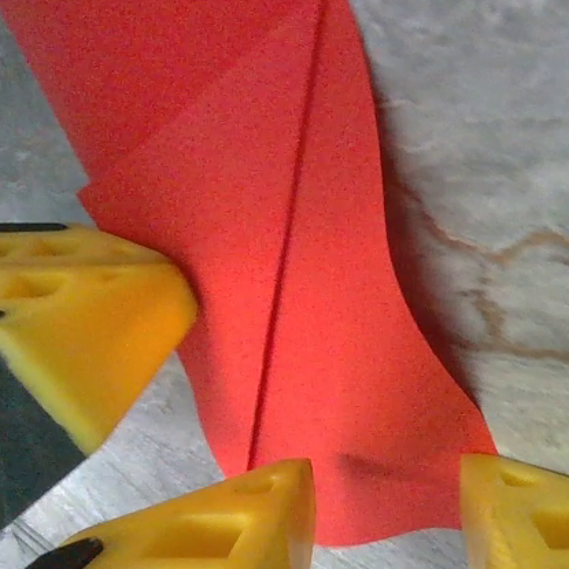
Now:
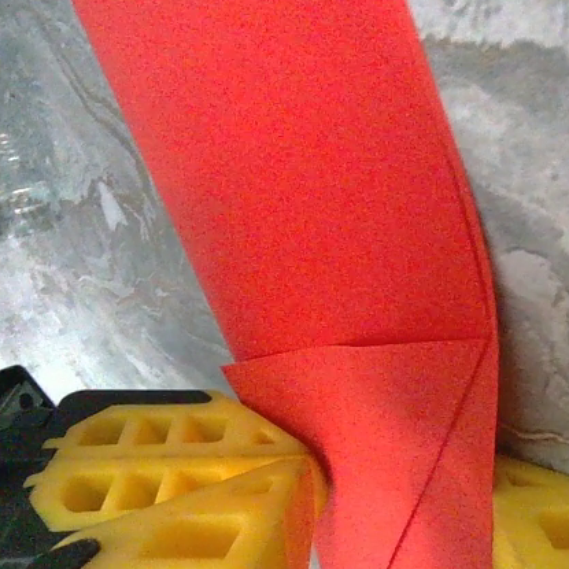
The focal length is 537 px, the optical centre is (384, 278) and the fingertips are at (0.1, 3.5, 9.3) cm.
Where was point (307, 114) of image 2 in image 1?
out of view
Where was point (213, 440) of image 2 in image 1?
[61, 254]
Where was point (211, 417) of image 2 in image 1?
[63, 239]
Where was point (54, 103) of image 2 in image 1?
out of view
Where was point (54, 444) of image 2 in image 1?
out of view
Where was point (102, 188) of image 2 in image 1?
out of view
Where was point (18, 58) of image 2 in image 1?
out of view
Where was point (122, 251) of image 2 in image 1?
out of view
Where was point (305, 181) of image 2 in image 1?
out of view
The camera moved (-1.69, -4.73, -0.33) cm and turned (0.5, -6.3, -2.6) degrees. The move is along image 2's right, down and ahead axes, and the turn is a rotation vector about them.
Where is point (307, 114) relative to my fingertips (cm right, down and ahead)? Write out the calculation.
Match in image 1: out of view, so can't triangulate
Depth ≈ 9.3 cm
Right of the camera = (x - centre x) × depth / focal length = (307 - 384) × 9.3 / 537 = -1.3 cm
Down from the camera = (y - centre y) × depth / focal length = (114 - 278) × 9.3 / 537 = -2.8 cm
From the fingertips = (right, down, depth) - fingertips = (-1.3, -2.8, 9.3) - (0.1, 3.5, 9.3) = (-1.4, -6.3, 0.0) cm
Between the fingers? no
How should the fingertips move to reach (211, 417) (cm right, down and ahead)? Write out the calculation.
Match in image 1: (63, 239)
Lens distortion: small
Corrected for the turn = (63, 239) rotated by (-0.5, 6.3, 2.6) degrees = (140, 233)
Shift in y = 233 - 417 = -184 px
Pixels from centre = 233 - 278 = -45 px
Depth = (focal length × move down - pixels from centre × move ahead) / shift = (537 × (-4.73) - (-45) × (-0.33)) / (-184) = (-2540.01 - 14.85) / (-184) = -2554.86 / (-184) = 13.9 cm
Right of the camera = (x - centre x) × depth / focal length = (211 - 384) × 13.9 / 537 = -4.5 cm
Down from the camera = (y - centre y) × depth / focal length = (417 - 278) × 13.9 / 537 = 3.6 cm
From the fingertips = (right, down, depth) - fingertips = (-4.5, 3.6, 13.9) - (0.1, 3.5, 9.3) = (-4.6, 0.1, 4.6) cm
Between the fingers? no
